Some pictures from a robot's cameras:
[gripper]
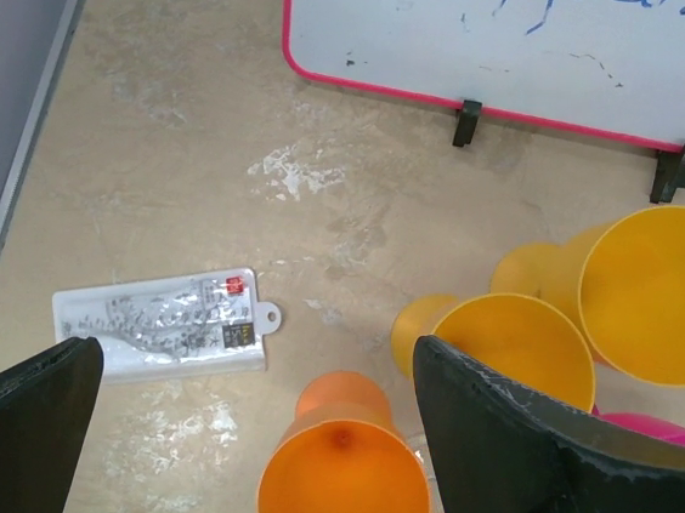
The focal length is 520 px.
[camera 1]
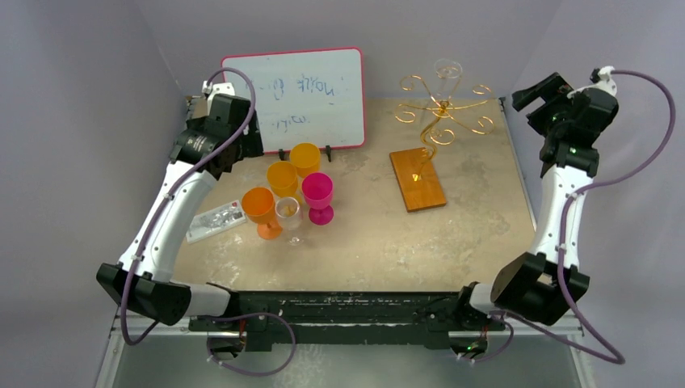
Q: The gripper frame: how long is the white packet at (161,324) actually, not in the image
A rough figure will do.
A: 19cm end to end.
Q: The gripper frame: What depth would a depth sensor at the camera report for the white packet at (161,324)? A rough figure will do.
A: 43cm or so.
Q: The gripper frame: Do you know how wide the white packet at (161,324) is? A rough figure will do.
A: Approximately 8cm.
